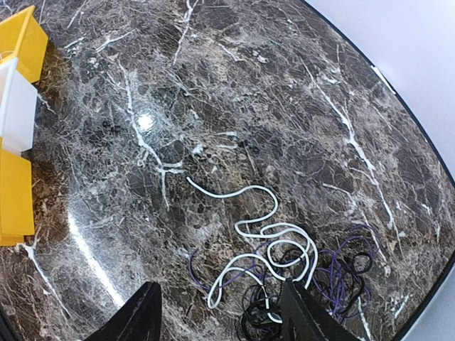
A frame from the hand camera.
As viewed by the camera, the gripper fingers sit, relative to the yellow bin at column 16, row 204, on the right.
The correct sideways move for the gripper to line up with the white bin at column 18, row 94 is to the left.
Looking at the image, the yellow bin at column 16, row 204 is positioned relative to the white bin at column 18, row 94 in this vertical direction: down.
